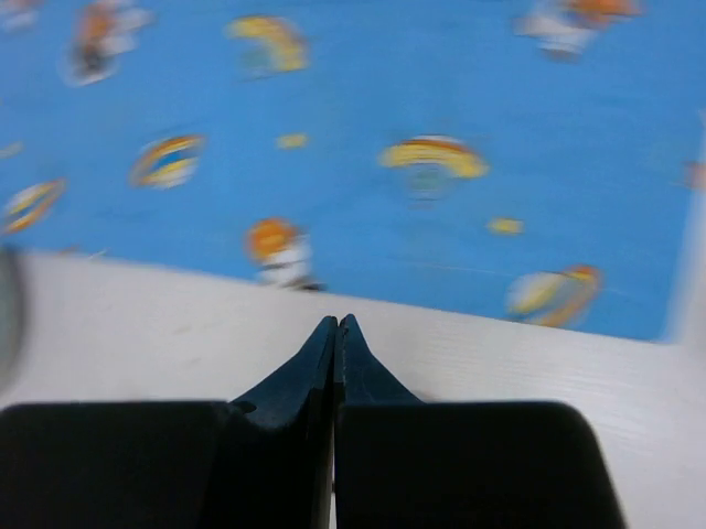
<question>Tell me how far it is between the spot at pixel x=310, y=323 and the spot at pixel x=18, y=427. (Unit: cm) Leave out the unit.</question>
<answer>28.1</answer>
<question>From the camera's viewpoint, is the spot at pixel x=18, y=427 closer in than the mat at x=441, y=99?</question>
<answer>Yep</answer>
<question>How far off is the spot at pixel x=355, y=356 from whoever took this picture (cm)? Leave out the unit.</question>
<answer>10.4</answer>
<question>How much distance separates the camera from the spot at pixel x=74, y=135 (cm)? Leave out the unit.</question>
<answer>34.3</answer>
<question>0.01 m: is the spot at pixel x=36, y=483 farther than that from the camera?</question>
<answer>Yep</answer>
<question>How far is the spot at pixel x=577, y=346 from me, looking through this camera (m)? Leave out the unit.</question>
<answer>0.264</answer>
